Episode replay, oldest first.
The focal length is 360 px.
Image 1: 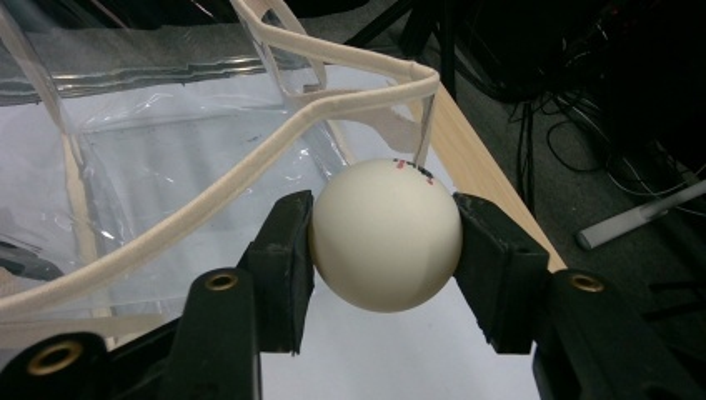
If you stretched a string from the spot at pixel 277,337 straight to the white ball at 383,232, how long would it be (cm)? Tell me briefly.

They're about 3.1 cm apart.

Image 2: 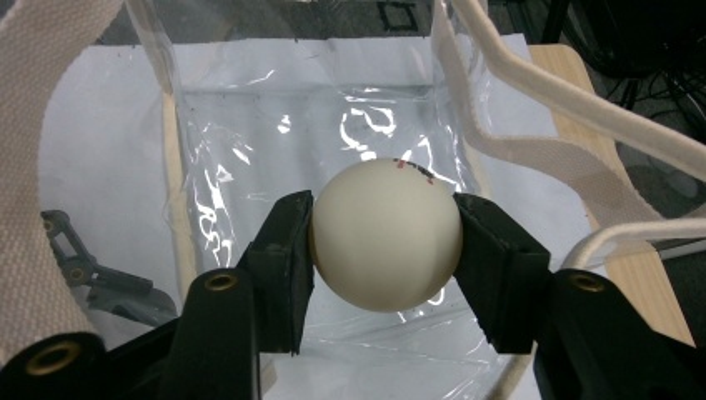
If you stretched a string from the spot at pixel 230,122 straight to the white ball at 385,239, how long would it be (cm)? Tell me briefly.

My estimate is 23.8 cm.

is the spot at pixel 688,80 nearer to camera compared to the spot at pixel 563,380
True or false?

false

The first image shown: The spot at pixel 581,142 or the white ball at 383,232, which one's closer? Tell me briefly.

The white ball at 383,232 is closer.

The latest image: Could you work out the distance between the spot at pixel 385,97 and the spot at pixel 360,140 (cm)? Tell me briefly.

About 5.0 cm, straight-line.

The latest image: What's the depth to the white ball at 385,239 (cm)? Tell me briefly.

The depth is 7.7 cm.

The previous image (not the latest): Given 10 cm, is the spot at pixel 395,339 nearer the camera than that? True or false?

false

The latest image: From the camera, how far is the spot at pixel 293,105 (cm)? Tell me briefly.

I'd estimate 29.8 cm.

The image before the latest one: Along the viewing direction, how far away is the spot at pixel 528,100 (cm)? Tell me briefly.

Estimated at 153.7 cm.

